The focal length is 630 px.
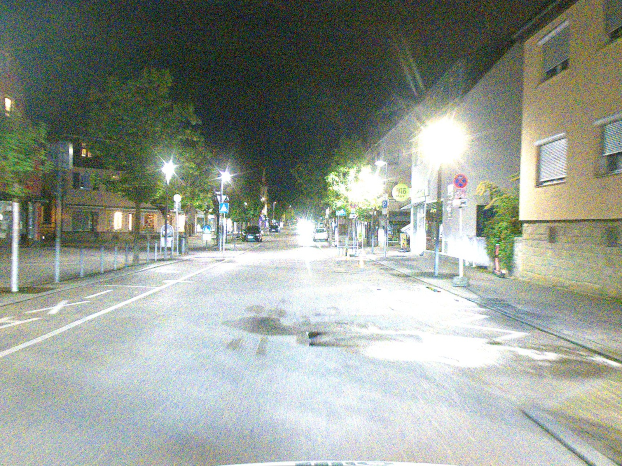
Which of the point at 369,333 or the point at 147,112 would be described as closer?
the point at 369,333

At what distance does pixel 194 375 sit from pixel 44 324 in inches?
180

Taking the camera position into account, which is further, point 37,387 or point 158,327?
point 158,327

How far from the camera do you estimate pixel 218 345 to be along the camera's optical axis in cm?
861

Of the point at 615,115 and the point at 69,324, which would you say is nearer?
the point at 69,324

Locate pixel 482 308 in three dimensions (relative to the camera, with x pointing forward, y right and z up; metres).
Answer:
(12.86, 3.52, -1.48)

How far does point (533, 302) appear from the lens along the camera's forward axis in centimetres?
1348

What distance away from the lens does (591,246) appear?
15677 mm

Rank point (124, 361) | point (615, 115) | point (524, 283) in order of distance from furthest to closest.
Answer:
point (524, 283) > point (615, 115) > point (124, 361)

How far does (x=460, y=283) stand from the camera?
57.9 ft

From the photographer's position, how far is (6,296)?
13586mm

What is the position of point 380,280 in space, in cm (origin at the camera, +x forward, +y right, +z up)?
(1972, 219, -144)

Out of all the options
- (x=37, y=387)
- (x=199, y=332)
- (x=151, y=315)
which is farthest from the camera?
(x=151, y=315)

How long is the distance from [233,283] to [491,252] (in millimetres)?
10397

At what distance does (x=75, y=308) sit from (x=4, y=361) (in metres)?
4.87

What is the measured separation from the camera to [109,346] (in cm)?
838

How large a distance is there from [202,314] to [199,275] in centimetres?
1010

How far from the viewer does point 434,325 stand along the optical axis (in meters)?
10.5

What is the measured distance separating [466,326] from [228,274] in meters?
12.9

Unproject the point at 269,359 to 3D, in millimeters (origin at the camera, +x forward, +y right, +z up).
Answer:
(7668, -508, -1467)

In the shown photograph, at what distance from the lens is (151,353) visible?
7.97m

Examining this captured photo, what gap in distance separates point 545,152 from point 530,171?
106cm

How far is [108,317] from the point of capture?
36.2 ft
